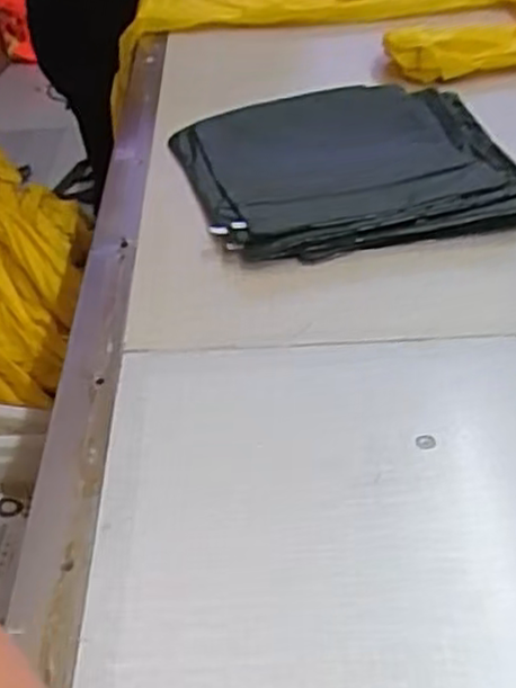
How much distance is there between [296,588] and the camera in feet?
1.662

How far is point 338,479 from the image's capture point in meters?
0.582

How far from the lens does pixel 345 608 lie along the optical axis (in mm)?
493

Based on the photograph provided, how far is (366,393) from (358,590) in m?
0.184

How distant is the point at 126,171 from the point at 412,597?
26.26 inches

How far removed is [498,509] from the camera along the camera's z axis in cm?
54.8

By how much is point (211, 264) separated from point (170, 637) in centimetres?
40.4

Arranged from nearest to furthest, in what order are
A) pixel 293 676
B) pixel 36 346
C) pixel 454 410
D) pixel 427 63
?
pixel 293 676
pixel 454 410
pixel 427 63
pixel 36 346

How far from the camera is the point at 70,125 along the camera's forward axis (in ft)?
9.245

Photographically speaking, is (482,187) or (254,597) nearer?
(254,597)

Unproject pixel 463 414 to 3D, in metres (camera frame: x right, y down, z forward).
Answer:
(0.155, 0.054, 0.615)

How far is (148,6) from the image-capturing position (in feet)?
4.349

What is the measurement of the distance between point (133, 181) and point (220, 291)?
26.9 centimetres

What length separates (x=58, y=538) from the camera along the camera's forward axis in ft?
1.746

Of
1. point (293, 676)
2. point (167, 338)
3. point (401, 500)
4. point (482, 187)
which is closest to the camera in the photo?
point (293, 676)

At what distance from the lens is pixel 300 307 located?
0.728m

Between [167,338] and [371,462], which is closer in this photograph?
[371,462]

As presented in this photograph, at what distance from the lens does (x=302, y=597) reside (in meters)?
0.501

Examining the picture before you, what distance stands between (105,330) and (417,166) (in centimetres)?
40.5

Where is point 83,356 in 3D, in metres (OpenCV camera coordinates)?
(-0.147, 0.011, 0.680)

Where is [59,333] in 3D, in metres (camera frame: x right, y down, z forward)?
(-0.349, -0.017, 1.410)

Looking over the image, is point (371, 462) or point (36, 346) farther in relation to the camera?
point (36, 346)

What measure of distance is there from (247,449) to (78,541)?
0.475 ft
